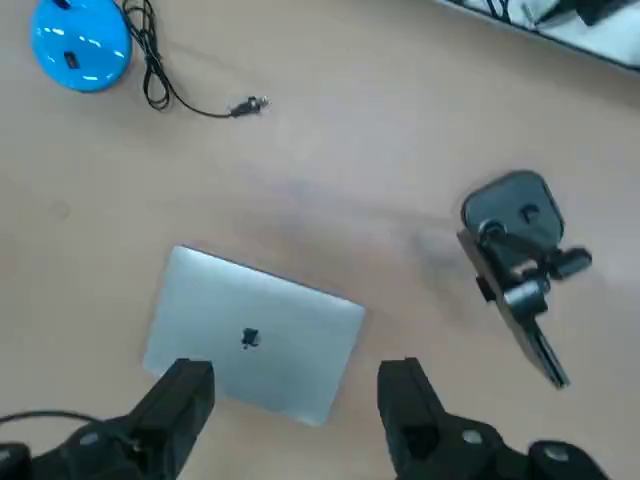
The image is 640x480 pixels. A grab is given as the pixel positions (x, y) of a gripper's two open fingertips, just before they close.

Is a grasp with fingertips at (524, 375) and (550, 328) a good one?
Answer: Yes

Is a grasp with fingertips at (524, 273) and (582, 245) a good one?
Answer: No

